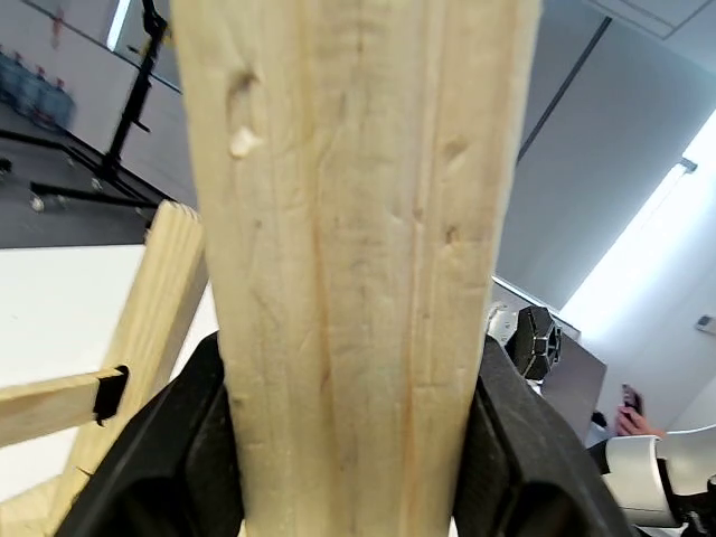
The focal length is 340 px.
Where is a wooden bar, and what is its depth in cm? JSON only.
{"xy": [38, 408], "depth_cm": 15.7}
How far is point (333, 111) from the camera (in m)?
0.05
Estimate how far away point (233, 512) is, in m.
0.06
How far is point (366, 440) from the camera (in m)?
0.06
